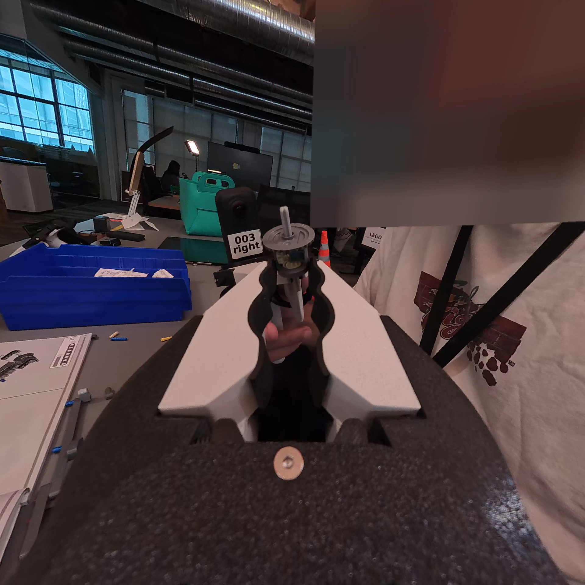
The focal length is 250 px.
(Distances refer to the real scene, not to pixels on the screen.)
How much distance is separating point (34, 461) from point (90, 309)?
0.875 ft

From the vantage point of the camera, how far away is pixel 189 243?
1.123 metres

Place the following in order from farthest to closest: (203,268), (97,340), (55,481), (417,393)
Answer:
(203,268) > (97,340) > (55,481) > (417,393)

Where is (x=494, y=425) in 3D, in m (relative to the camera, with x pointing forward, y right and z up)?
(0.248, 0.204, -0.134)

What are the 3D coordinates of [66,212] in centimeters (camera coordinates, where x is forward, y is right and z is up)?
(436.7, -401.5, 142.3)

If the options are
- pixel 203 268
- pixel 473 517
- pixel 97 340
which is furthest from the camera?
pixel 203 268

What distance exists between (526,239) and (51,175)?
712.1 cm

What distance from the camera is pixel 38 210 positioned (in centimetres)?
399.4

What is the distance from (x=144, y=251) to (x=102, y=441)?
2.160 ft

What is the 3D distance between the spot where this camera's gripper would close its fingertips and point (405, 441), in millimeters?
111

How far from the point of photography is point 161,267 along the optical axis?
638mm

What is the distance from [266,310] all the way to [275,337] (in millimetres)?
92

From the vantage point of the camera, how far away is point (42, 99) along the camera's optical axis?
4.894 metres

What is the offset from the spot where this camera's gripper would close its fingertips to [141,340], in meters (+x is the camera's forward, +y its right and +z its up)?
(0.289, -0.273, -0.101)

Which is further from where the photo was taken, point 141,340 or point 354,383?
point 141,340

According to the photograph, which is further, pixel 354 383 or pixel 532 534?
pixel 354 383

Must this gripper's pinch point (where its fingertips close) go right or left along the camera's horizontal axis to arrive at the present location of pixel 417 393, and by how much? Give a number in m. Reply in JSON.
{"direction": "right", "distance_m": 0.034}

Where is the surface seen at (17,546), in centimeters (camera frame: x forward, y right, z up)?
(19.0, -21.3, -19.6)

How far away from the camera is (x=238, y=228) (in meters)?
0.280

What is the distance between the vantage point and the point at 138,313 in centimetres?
47.7

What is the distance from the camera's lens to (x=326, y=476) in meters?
0.048

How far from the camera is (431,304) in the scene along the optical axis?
307 mm

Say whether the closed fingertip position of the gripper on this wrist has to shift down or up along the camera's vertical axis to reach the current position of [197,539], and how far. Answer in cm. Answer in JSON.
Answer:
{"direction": "down", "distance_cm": 5.5}

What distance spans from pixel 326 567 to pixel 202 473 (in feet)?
0.085

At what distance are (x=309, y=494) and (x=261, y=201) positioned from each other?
1.575 m

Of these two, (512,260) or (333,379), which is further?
(512,260)

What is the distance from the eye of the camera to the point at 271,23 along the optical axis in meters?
2.718
